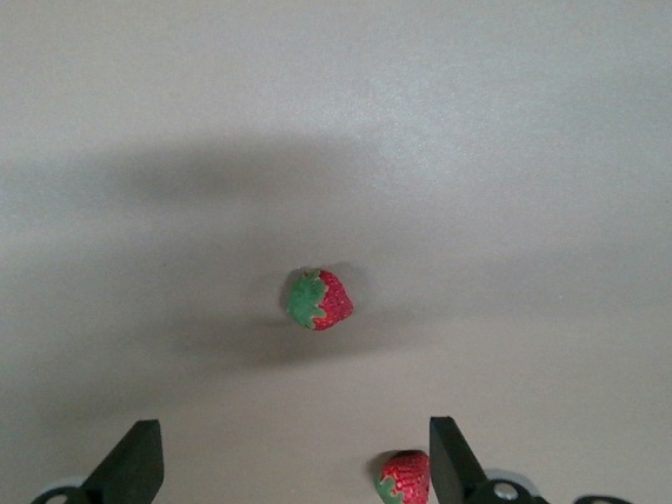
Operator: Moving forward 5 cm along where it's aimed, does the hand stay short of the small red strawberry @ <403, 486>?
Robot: Yes.
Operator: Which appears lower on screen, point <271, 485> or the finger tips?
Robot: Point <271, 485>.
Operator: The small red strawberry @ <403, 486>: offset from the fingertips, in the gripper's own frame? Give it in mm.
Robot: right: 56, down: 81, forward: 87
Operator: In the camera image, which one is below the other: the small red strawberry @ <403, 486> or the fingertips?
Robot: The small red strawberry @ <403, 486>.
